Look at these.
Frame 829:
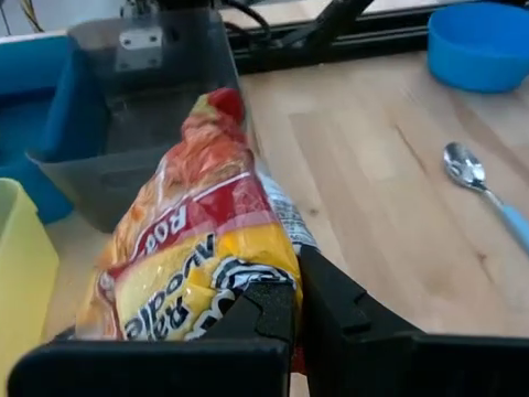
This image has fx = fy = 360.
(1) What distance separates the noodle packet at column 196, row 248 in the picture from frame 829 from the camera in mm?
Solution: 95 mm
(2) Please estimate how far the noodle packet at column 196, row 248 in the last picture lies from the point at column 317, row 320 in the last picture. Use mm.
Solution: 38 mm
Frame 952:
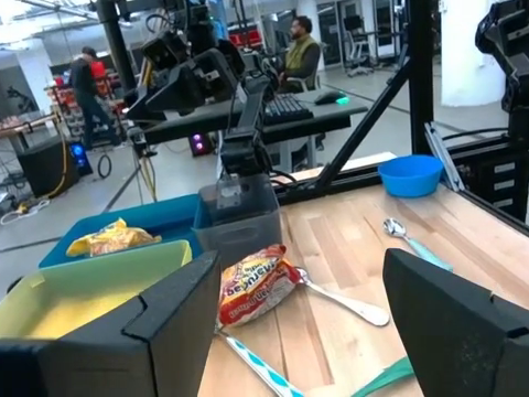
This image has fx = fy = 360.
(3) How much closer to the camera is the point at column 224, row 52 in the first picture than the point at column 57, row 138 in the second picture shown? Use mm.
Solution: 3890 mm
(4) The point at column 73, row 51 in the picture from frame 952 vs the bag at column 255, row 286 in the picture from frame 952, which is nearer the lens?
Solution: the bag at column 255, row 286 in the picture from frame 952
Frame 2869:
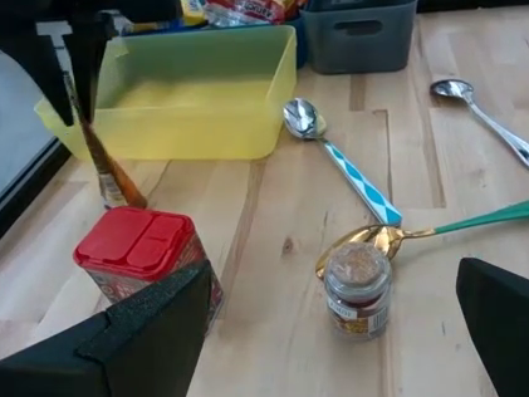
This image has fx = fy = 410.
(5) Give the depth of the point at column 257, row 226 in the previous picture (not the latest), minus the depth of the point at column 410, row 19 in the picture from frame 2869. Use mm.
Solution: 72 mm
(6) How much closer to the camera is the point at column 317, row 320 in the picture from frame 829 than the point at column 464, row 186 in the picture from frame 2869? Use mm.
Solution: 263 mm
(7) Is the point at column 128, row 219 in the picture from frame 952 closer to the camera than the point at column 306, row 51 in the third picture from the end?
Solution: no
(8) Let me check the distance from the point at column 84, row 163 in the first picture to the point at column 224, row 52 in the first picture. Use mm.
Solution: 167 mm
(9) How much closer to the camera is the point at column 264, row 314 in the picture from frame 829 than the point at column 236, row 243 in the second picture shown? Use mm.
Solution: 476 mm
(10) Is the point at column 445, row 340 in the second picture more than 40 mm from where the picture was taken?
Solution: yes
